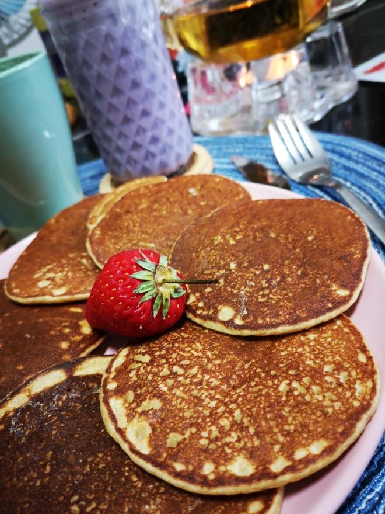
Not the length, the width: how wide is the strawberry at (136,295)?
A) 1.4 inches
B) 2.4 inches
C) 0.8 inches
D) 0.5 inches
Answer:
A
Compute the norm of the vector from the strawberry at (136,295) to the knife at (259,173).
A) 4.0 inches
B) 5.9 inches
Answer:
B
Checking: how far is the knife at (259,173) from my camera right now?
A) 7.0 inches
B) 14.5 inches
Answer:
B
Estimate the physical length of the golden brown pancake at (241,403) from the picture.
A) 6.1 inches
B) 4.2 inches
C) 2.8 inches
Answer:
B
